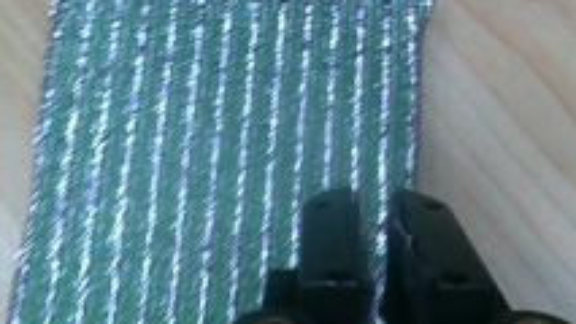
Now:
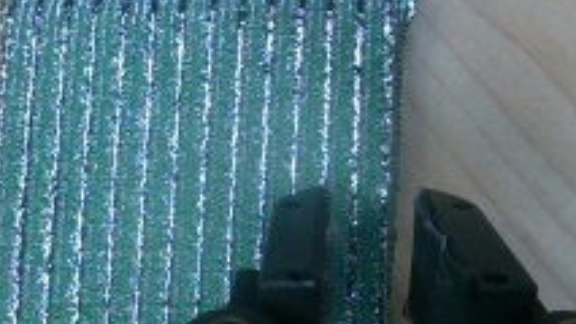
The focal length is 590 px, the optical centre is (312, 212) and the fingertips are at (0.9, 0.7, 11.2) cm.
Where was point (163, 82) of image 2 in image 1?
[210, 51]
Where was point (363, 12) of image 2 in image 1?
[390, 3]
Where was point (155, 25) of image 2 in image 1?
[204, 2]
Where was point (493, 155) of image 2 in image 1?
[494, 141]
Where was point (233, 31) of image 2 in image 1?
[276, 11]
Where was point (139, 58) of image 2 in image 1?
[189, 27]
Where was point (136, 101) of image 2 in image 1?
[184, 65]
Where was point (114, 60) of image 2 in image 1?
[166, 28]
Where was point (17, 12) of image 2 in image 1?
out of view
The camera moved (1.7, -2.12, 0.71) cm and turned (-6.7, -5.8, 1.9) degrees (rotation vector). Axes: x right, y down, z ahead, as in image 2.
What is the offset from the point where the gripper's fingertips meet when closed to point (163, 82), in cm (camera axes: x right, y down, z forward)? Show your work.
Same point in image 1: (210, 51)
Lens distortion: small
With the camera's turn undone = (210, 51) rotated by (6.7, 5.8, -1.9) degrees = (261, -21)
Disparity in y = -21 - 82 = -103 px
Pixels from centre = -21 - 212 = -233 px
Depth = (focal length * move down - pixels from centre * move ahead) / disparity = (590 * (-2.12) - (-233) * 0.71) / (-103) = (-1250.8 - (-165.43)) / (-103) = -1085.37 / (-103) = 10.5 cm
Right of the camera = (x - centre x) * depth / focal length = (163 - 312) * 10.5 / 590 = -2.7 cm
Down from the camera = (y - centre y) * depth / focal length = (82 - 212) * 10.5 / 590 = -2.3 cm
From the fingertips = (right, down, depth) - fingertips = (-2.7, -2.3, 10.5) - (0.9, 0.7, 11.2) = (-3.6, -3.0, -0.7) cm
Would closing now pinch that exact spot? no
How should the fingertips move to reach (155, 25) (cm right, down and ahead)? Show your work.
Same point in image 1: (204, 2)
Lens distortion: small
With the camera's turn undone = (204, 2) rotated by (6.7, 5.8, -1.9) degrees = (253, -73)
Disparity in x = 253 - 155 = 98 px
Pixels from centre = 253 - 312 = -59 px
Depth = (focal length * move right - pixels from centre * move ahead) / disparity = (590 * 1.7 - (-59) * 0.71) / 98 = (1003 - (-41.89)) / 98 = 1044.89 / 98 = 10.7 cm
Right of the camera = (x - centre x) * depth / focal length = (155 - 312) * 10.7 / 590 = -2.8 cm
Down from the camera = (y - centre y) * depth / focal length = (25 - 212) * 10.7 / 590 = -3.4 cm
From the fingertips = (right, down, depth) - fingertips = (-2.8, -3.4, 10.7) - (0.9, 0.7, 11.2) = (-3.7, -4.1, -0.5) cm
Would closing now pinch that exact spot? no
